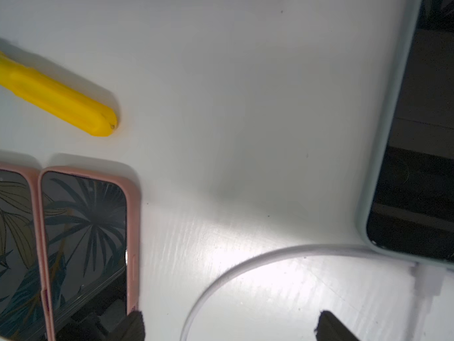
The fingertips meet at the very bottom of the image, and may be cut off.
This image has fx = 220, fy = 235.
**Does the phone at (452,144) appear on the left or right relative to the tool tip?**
That's right.

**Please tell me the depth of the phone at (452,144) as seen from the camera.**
That's 97 millimetres.

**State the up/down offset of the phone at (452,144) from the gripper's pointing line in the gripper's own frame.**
Jog 63 millimetres up.

